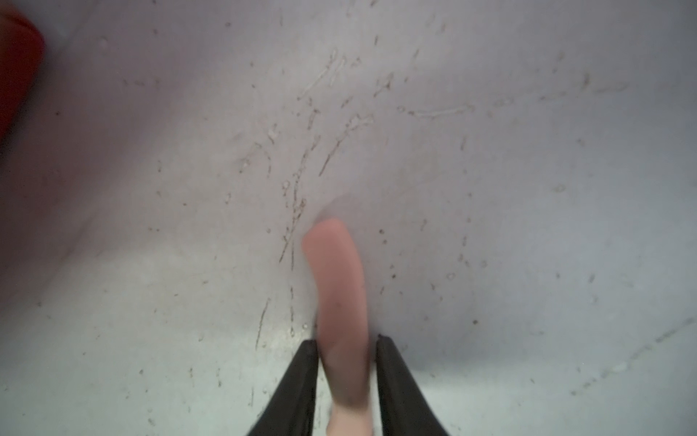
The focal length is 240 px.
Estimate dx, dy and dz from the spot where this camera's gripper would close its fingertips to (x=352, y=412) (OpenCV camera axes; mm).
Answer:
(3, 23, 2)

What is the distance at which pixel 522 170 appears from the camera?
8.1 cm

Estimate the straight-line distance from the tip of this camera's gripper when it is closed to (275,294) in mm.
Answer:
35

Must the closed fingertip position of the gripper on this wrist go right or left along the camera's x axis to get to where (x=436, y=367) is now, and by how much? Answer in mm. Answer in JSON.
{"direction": "right", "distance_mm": 35}

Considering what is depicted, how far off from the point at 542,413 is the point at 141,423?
0.571ft

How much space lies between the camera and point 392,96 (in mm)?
82

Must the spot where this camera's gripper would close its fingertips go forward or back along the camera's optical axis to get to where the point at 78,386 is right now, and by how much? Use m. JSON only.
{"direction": "forward", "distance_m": 0.021}

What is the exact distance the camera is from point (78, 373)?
11.5 cm

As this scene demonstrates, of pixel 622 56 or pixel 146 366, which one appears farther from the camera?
pixel 146 366

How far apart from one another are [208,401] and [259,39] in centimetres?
14.0

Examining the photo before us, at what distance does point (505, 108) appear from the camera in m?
0.079

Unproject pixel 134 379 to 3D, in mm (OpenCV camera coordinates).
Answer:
(-96, 71, 112)

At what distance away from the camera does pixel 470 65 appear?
0.078 meters

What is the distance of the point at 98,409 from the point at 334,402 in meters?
0.117

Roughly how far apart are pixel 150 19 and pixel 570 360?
0.189 meters

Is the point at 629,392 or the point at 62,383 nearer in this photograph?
the point at 629,392

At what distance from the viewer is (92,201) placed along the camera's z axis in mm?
100

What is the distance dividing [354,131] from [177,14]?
7.3 cm

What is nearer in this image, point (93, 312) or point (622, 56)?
point (622, 56)

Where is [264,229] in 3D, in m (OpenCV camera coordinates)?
(-0.031, 0.006, 0.094)

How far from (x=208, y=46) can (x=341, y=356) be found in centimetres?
11.6

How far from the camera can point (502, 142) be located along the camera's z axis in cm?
8.0

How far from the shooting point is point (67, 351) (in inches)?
4.49

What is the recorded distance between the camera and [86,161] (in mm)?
98

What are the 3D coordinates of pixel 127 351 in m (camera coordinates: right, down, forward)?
(-0.098, 0.058, 0.110)
